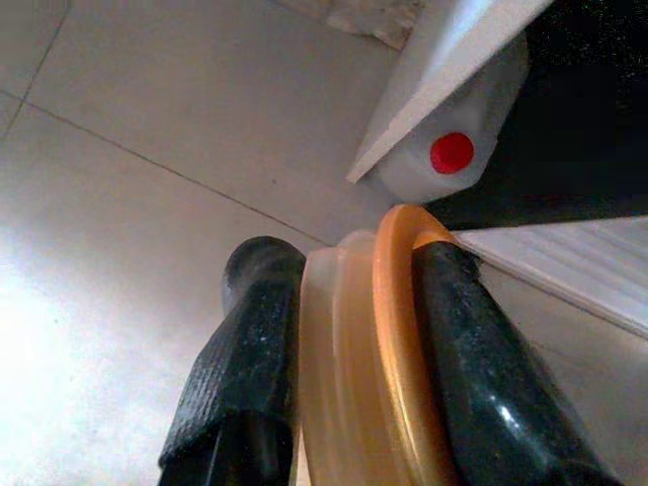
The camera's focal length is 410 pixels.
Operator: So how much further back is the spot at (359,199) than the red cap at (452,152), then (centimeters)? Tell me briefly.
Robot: The spot at (359,199) is 23.0 centimeters farther back.
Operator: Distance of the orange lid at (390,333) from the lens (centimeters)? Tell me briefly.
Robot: Roughly 6.9 centimeters.
